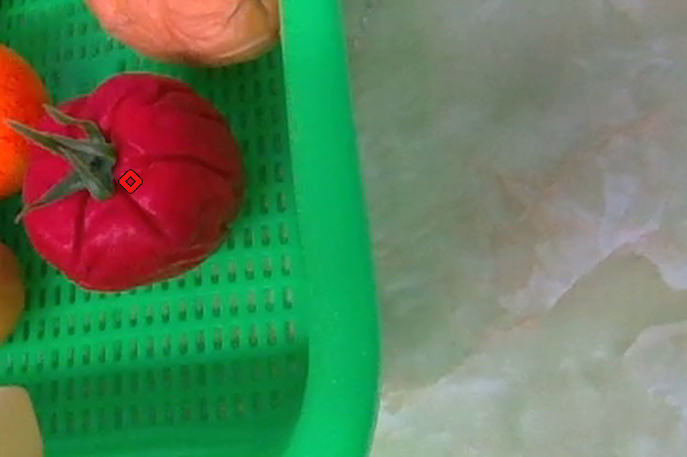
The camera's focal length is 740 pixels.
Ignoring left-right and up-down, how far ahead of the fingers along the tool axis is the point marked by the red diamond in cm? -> 12.4
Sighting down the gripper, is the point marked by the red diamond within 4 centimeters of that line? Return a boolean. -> false
